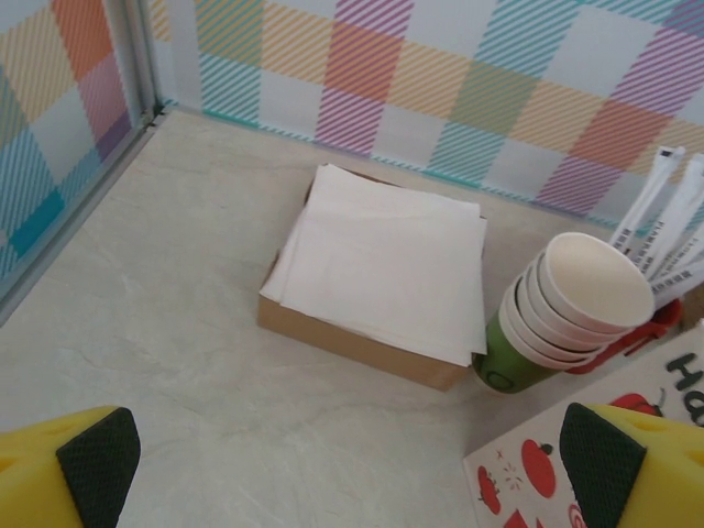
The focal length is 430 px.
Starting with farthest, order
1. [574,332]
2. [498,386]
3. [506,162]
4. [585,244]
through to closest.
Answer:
[506,162] > [498,386] > [585,244] > [574,332]

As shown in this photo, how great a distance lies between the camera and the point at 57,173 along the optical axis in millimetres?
508

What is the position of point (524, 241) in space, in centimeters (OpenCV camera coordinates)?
(24.4, -3.3, 59.0)

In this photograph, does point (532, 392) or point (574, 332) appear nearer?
point (574, 332)

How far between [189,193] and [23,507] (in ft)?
1.654

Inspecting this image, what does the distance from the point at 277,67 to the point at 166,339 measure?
1.257ft

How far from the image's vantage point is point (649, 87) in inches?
20.16

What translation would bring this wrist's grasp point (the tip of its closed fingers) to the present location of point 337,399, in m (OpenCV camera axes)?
(-0.009, 0.092, 0.316)

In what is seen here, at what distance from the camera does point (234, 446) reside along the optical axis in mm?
367

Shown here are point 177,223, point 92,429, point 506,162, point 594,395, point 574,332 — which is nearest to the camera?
point 92,429

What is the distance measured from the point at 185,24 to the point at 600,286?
569 millimetres

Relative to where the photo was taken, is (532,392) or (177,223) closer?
(532,392)

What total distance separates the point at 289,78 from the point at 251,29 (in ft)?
0.248

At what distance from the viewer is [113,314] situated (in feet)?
1.371

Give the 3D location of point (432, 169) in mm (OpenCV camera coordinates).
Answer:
(133, -145, 658)

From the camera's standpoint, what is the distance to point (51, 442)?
0.073 metres

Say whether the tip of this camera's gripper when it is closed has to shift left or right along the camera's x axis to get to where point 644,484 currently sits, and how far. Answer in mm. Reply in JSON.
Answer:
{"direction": "right", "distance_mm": 47}

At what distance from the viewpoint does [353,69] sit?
1.841ft

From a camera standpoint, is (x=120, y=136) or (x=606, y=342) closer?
(x=606, y=342)

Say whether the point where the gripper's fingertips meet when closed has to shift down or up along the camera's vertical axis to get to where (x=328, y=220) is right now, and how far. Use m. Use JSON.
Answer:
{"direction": "up", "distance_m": 0.083}

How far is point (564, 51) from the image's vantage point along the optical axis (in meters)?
0.499

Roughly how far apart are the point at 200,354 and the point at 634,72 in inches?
22.73

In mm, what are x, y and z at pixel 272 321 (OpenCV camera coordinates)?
(-71, 55, 420)

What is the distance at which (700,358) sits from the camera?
0.624ft

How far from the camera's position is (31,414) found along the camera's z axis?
1.156ft

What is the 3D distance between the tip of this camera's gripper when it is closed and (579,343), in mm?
296

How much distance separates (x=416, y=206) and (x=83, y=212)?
389mm
